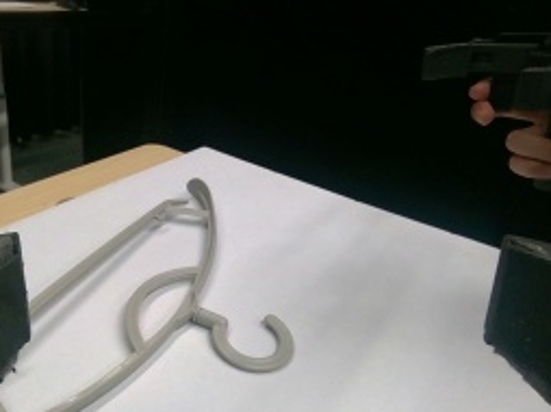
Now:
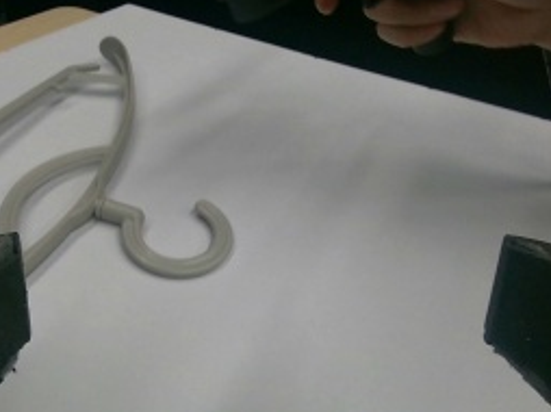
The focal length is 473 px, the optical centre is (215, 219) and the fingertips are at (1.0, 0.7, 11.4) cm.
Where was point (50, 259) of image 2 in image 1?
[160, 350]
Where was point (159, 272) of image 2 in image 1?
[239, 366]
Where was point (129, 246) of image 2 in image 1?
[217, 344]
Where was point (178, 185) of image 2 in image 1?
[252, 302]
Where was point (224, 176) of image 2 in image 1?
[288, 297]
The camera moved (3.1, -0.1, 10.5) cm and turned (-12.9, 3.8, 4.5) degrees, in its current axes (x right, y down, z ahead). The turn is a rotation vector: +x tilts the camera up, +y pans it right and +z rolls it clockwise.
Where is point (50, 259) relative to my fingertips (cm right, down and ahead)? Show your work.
Match in image 1: (160, 350)
Lens distortion: small
With the camera's turn undone = (160, 350) rotated by (12.9, -3.8, -4.5) degrees = (137, 246)
Shift in x = 137 − 50 = 87 px
Pixels from centre = 137 − 215 = -78 px
Depth = (focal length × move right − pixels from centre × move ahead) / shift = (473 × 3.1 − (-78) × 10.5) / 87 = (1466.3 − (-819)) / 87 = 2285.3 / 87 = 26.3 cm
Right of the camera = (x − centre x) × depth / focal length = (50 − 215) × 26.3 / 473 = -9.2 cm
Down from the camera = (y − centre y) × depth / focal length = (259 − 219) × 26.3 / 473 = 2.2 cm
Offset = (right, down, depth) − fingertips = (-9.2, 2.2, 26.3) − (1.0, 0.7, 11.4) = (-10.2, 1.5, 14.9) cm
Between the fingers? no
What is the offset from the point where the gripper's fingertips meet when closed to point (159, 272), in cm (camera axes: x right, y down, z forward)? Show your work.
Match in image 1: (239, 366)
Lens distortion: small
With the camera's turn undone = (239, 366) rotated by (12.9, -3.8, -4.5) degrees = (214, 254)
Shift in x = 214 − 159 = 55 px
Pixels from centre = 214 − 215 = -1 px
Depth = (focal length × move right − pixels from centre × move ahead) / shift = (473 × 3.1 − (-1) × 10.5) / 55 = (1466.3 − (-10.5)) / 55 = 1476.8 / 55 = 26.9 cm
Right of the camera = (x − centre x) × depth / focal length = (159 − 215) × 26.9 / 473 = -3.2 cm
Down from the camera = (y − centre y) × depth / focal length = (272 − 219) × 26.9 / 473 = 3.0 cm
Offset = (right, down, depth) − fingertips = (-3.2, 3.0, 26.9) − (1.0, 0.7, 11.4) = (-4.2, 2.3, 15.5) cm
Between the fingers? no
